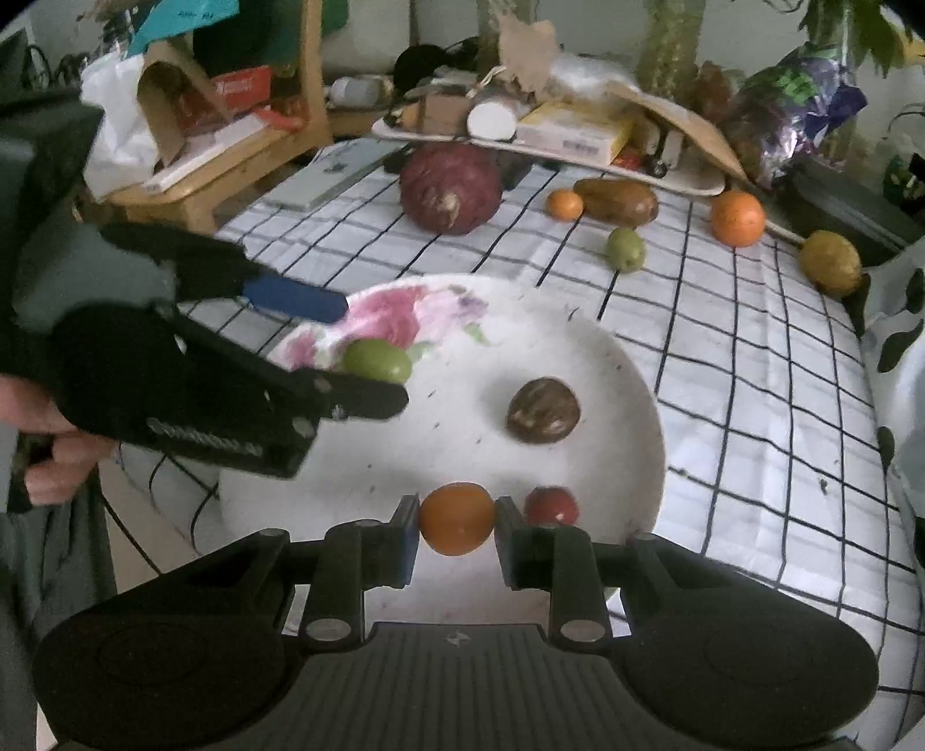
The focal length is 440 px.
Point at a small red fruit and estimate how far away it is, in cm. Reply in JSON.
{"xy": [552, 506], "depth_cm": 16.8}
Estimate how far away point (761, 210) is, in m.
0.274
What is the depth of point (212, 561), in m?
0.072
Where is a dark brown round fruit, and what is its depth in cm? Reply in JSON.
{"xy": [542, 411], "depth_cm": 19.4}
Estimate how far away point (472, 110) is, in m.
0.389
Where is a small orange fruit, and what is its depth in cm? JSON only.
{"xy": [457, 519], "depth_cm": 13.0}
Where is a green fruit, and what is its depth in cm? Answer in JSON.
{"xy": [377, 360], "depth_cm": 21.6}
